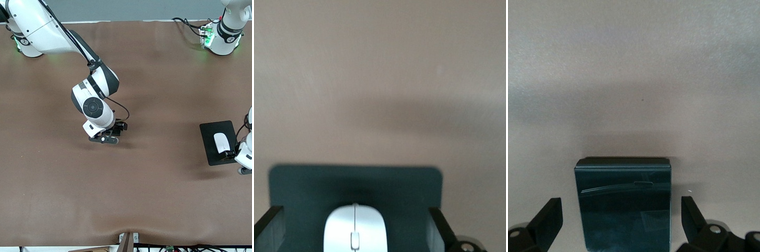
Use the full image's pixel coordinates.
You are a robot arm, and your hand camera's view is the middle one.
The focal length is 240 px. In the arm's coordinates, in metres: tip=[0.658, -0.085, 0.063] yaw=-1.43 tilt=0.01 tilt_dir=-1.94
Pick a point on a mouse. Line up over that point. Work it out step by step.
Mouse: at (355, 239)
Spot straight below the gripper: (359, 188)
Gap right in the image: about -0.003 m
Gap up in the image: about -0.039 m
Image right, in the arm's axes = (cos(yaw), sin(yaw)) = (cos(-1.43), sin(-1.43)) = (0.140, -0.990)
Image up, in the arm's axes = (-sin(yaw), cos(yaw)) = (0.990, 0.140)
Move = gap right * image right + gap up * image up = -0.003 * (0.140, -0.990) + (-0.039) * (0.990, 0.140) = (-0.039, -0.002) m
Goal = tip + move = (0.658, -0.085) + (-0.039, -0.002) = (0.619, -0.087) m
Length of the move = sqrt((-0.039)^2 + (-0.002)^2) = 0.039 m
Lined up before the move (within 0.02 m)? 0.039 >= 0.02, so no
